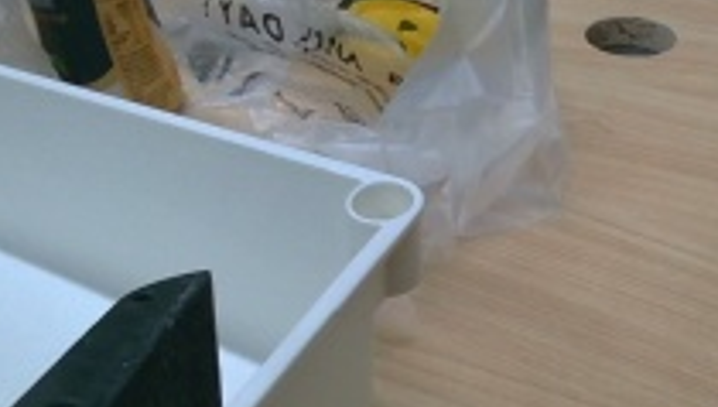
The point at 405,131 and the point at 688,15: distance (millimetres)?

270

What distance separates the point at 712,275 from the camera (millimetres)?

261

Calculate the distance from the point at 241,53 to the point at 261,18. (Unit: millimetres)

25

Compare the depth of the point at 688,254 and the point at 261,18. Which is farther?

point at 261,18

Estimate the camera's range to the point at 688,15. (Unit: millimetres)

427

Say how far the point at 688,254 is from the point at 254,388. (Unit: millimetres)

195

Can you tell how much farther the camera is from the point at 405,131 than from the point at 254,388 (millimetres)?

100

